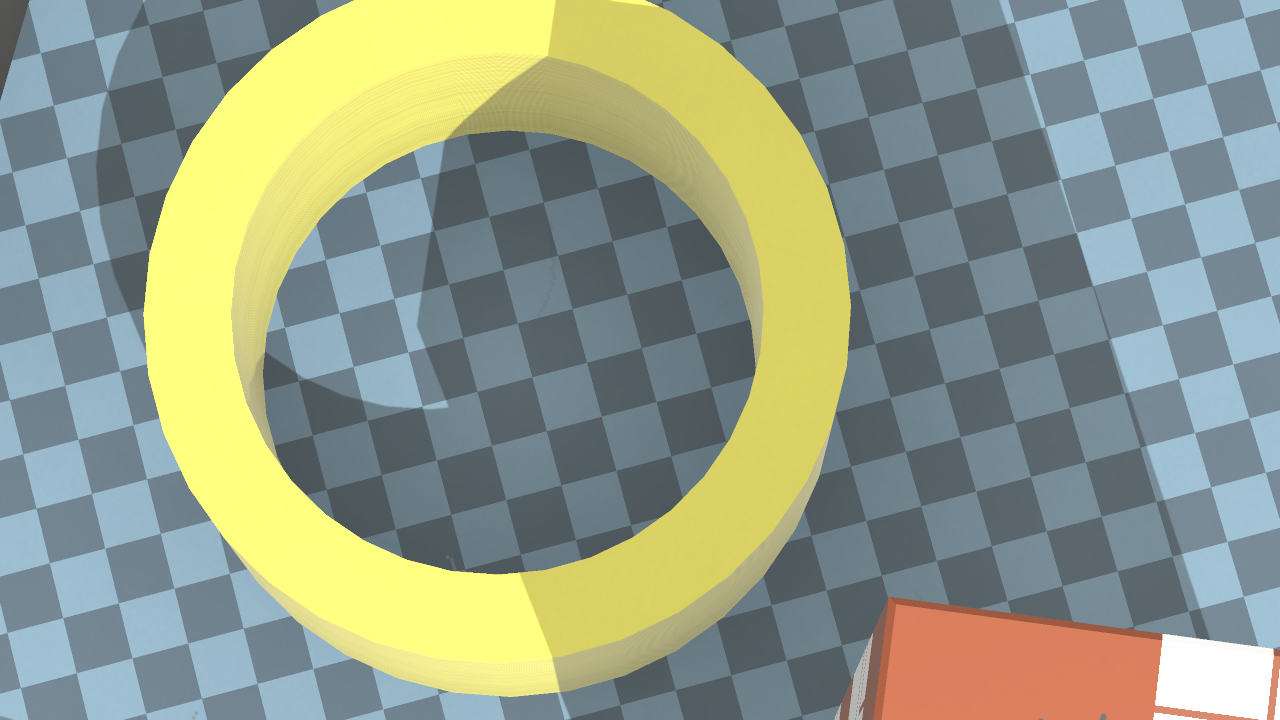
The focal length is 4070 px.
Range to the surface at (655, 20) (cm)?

58.8 cm

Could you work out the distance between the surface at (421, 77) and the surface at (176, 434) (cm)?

6.4 cm

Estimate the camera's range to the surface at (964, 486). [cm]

62.4 cm

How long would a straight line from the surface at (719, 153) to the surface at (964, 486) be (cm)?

7.4 cm

